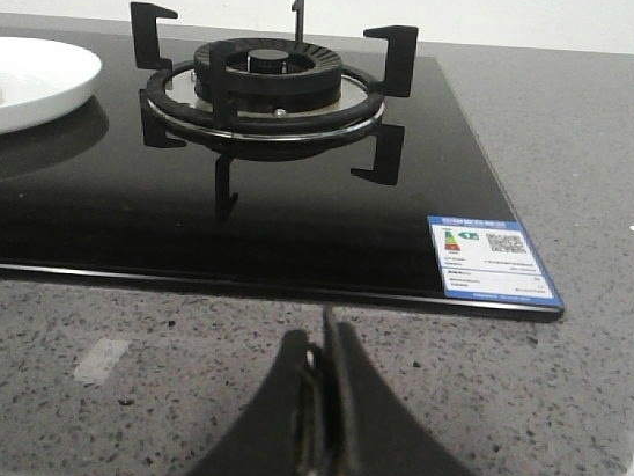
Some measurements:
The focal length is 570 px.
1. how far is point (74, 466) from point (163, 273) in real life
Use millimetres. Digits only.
87
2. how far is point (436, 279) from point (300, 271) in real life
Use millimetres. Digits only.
58
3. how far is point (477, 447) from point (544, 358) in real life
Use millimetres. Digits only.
54
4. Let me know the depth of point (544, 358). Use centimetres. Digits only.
21.6
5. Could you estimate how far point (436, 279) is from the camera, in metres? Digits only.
0.243
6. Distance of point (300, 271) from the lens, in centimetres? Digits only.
24.3
